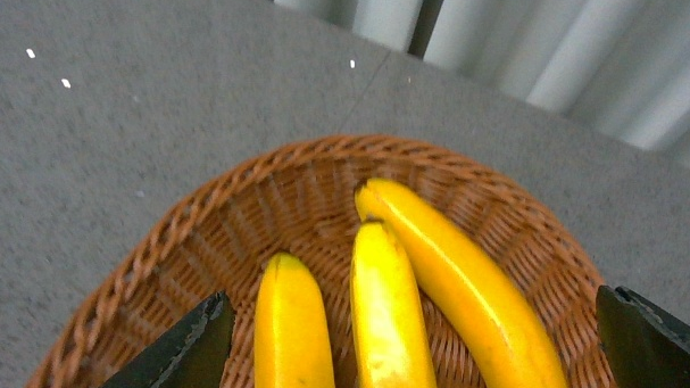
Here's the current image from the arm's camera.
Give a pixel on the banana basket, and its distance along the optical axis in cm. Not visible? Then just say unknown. (148, 255), 21.6 cm
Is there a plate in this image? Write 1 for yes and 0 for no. 0
